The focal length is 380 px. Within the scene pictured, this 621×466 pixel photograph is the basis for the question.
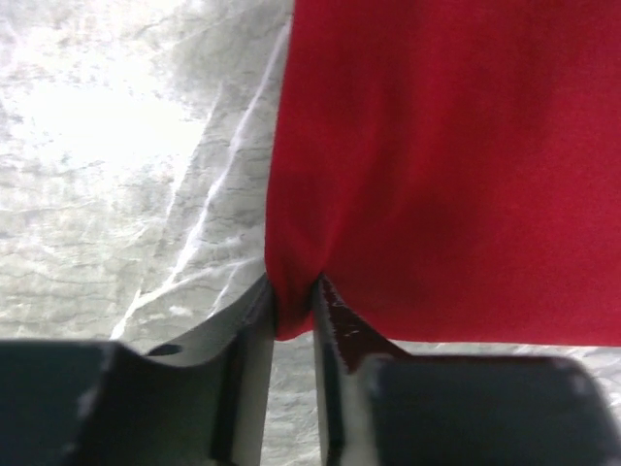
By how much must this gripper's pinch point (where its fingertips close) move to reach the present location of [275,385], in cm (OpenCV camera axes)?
(-1.1, 5.7, 3.8)

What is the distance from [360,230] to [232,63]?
6.9cm

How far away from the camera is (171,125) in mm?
116

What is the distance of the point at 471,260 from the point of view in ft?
0.480

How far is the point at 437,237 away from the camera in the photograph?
5.52 inches

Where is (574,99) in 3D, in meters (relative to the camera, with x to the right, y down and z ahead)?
(0.084, -0.043, 0.118)

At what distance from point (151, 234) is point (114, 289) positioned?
0.098ft

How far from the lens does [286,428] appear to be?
0.208 meters

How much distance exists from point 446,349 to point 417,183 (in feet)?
0.319

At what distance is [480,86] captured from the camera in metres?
0.115

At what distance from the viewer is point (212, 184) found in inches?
5.04

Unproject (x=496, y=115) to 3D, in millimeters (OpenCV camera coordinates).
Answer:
(59, -38, 120)

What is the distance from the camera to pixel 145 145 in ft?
0.387

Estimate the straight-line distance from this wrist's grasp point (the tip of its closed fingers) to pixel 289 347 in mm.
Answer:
42

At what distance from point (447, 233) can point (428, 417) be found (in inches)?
4.65

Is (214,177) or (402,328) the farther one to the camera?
(402,328)

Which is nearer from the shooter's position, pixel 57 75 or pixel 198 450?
pixel 198 450

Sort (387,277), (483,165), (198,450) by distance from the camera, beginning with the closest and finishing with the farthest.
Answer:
(198,450), (483,165), (387,277)

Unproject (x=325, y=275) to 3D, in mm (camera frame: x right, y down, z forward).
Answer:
(6, 14, 138)

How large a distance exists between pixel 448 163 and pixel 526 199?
3.4 centimetres

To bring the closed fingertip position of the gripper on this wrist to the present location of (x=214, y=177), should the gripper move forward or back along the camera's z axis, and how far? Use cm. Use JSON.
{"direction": "back", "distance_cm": 2.3}

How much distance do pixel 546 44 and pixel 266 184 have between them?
3.73 inches

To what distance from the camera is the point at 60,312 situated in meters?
0.147

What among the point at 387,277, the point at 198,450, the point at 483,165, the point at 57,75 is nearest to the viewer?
the point at 198,450

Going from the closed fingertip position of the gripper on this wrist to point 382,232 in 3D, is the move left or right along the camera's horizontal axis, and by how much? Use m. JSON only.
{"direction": "right", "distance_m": 0.033}

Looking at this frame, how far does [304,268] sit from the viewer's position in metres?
0.141

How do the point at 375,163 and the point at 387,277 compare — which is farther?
the point at 387,277
